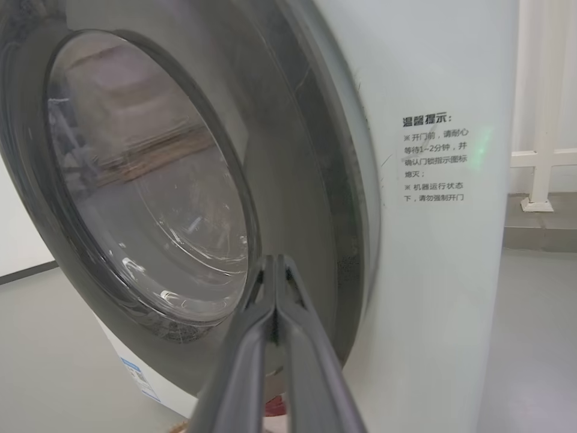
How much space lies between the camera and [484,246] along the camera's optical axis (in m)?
0.157

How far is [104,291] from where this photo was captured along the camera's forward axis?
1.257ft

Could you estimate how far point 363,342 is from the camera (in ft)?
0.741

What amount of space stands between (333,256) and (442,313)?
0.081 meters

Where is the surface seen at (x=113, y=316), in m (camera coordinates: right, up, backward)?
(-0.238, -0.136, -0.384)

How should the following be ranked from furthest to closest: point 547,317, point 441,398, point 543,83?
1. point 543,83
2. point 547,317
3. point 441,398

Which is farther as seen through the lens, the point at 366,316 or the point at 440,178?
the point at 366,316

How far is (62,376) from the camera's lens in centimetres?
70.5

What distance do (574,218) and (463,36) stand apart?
3.176ft

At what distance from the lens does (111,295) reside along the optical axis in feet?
1.257

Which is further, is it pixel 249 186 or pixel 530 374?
pixel 530 374

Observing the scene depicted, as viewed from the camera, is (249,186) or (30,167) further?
(30,167)

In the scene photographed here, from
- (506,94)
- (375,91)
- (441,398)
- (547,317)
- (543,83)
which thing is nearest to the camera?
(506,94)

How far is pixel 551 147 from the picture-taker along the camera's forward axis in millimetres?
799

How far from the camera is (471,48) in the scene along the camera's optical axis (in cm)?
12.6

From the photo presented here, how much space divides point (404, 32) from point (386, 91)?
2.5cm

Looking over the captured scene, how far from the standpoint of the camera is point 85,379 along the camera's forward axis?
688 millimetres

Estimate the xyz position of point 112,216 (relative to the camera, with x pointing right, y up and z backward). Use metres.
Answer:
(-0.241, 0.000, -0.386)

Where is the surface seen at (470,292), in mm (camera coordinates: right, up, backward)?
(100, -42, -170)

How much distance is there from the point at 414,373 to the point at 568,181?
1014 millimetres

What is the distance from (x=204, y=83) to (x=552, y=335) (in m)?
0.767

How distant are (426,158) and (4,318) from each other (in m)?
1.465

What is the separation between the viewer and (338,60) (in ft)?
0.469
